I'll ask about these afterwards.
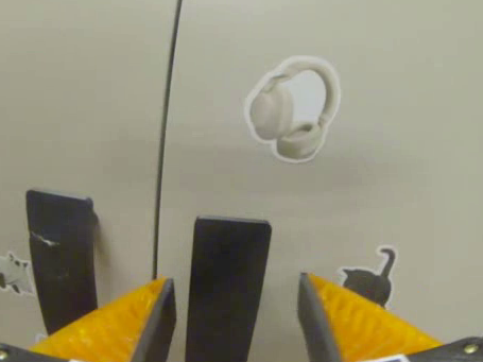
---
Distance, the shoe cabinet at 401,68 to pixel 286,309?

Around 13 cm.

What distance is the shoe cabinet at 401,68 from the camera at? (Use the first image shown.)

About 12 cm.

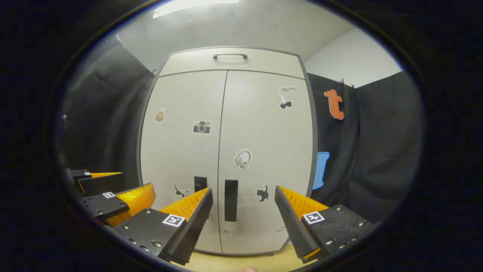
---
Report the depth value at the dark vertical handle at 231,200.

23 cm from the camera.

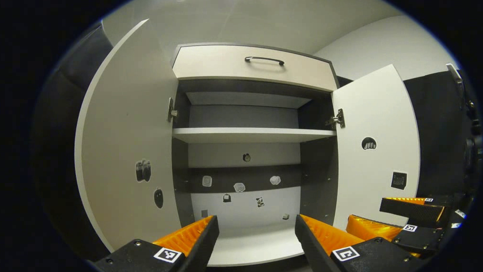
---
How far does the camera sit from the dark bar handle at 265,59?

Its depth is about 35 cm.

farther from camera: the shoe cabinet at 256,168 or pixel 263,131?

The shoe cabinet at 256,168 is further away.

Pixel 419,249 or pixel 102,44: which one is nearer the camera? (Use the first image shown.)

The closer one is pixel 102,44.

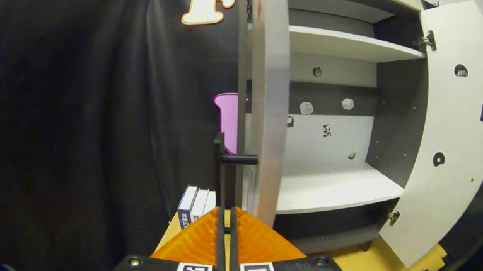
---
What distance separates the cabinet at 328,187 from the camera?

55 cm.

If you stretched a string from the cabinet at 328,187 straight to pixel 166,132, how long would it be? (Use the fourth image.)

roughly 67 cm

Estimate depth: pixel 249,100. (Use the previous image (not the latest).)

It's about 55 cm away.

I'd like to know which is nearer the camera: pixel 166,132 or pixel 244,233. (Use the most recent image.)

Should be pixel 244,233.

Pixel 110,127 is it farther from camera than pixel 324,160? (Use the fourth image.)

no

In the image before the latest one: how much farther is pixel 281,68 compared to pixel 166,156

Something like 6 cm.

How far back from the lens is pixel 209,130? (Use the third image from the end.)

24 cm.

